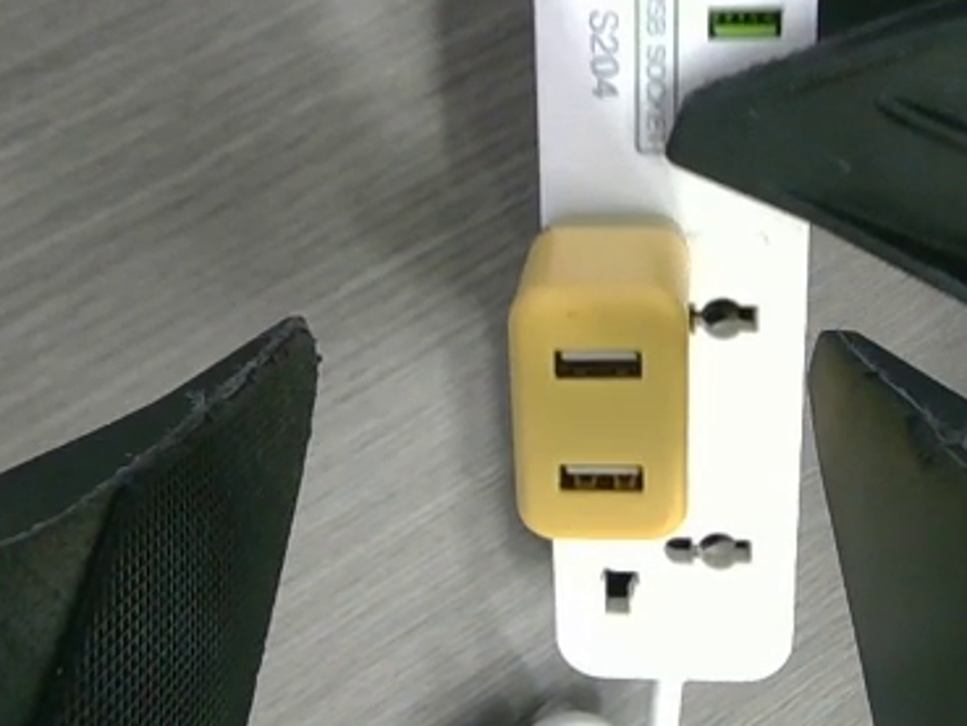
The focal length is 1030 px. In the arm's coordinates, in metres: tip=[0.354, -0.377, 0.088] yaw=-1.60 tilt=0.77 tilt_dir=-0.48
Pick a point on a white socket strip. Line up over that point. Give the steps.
White socket strip: at (598, 32)
Going straight down, the gripper lands at: (571, 346)
Gap right in the picture ≈ 0.019 m
Gap up in the picture ≈ 0.045 m
Picture right, in the arm's axes = (cos(yaw), sin(yaw)) = (cos(-1.60), sin(-1.60)) = (-0.029, -1.000)
Picture up, in the arm's axes = (-sin(yaw), cos(yaw)) = (1.000, -0.029)
Move = gap right × picture right + gap up × picture up = 0.019 × (-0.029, -1.000) + 0.045 × (1.000, -0.029) = (0.044, -0.020) m
Target = tip + move = (0.354, -0.377) + (0.044, -0.020) = (0.398, -0.397) m
Distance to move = √(0.044² + (-0.020)²) = 0.048 m
Lined up before moving (within 0.02 m)? 0.048 ≥ 0.02, so no
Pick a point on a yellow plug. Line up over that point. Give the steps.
Yellow plug: at (598, 412)
Going straight down, the gripper lands at: (571, 346)
Gap right in the picture ≈ 0.003 m
Gap up in the picture ≈ -0.009 m
Picture right, in the arm's axes = (cos(yaw), sin(yaw)) = (cos(-1.60), sin(-1.60)) = (-0.029, -1.000)
Picture up, in the arm's axes = (-sin(yaw), cos(yaw)) = (1.000, -0.029)
Move = gap right × picture right + gap up × picture up = 0.003 × (-0.029, -1.000) + (-0.009) × (1.000, -0.029) = (-0.009, -0.003) m
Target = tip + move = (0.354, -0.377) + (-0.009, -0.003) = (0.345, -0.380) m
Distance to move = √((-0.009)² + (-0.003)²) = 0.009 m
Lined up before moving (within 0.02 m)? 0.009 < 0.02, so yes
